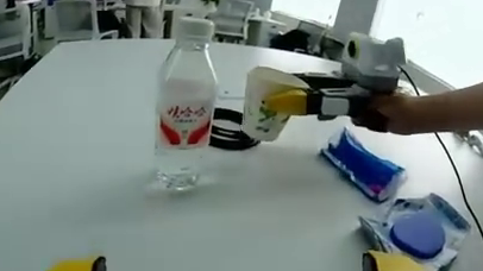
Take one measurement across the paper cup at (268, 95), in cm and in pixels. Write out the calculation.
Physical size ≈ 9.0 cm
Edges: (247, 133), (282, 71)
Size in the image = sqrt((282 - 247)^2 + (133 - 71)^2) = 71 px
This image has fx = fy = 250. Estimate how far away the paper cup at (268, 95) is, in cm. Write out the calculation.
Depth = focal length * physical size / size in the image = 250 * 9.0 / 71 = 31.7 cm
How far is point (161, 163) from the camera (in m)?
0.251
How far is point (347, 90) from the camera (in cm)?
27.7
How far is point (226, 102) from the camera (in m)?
0.488
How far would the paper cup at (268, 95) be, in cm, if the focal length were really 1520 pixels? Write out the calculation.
Depth = focal length * physical size / size in the image = 1520 * 9.0 / 71 = 192.7 cm
